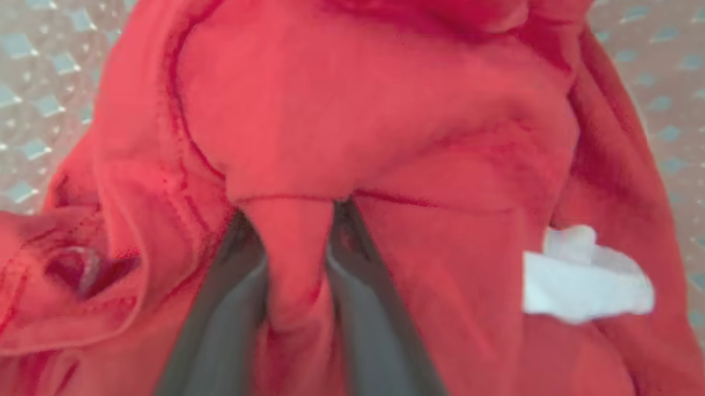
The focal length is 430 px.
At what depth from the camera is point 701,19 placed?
0.109 meters

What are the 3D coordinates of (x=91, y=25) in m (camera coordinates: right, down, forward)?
(-0.078, -0.052, 0.118)

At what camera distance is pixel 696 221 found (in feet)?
0.426

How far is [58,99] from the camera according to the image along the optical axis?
12.1 cm

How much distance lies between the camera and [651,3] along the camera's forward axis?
4.49 inches

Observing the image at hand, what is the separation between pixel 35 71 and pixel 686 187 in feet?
0.620

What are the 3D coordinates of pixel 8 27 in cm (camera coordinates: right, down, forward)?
(-8.7, -4.3, 9.6)

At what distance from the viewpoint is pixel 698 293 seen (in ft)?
0.431

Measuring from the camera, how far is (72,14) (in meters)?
0.110

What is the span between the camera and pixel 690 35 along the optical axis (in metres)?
0.113

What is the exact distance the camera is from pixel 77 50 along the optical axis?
118mm
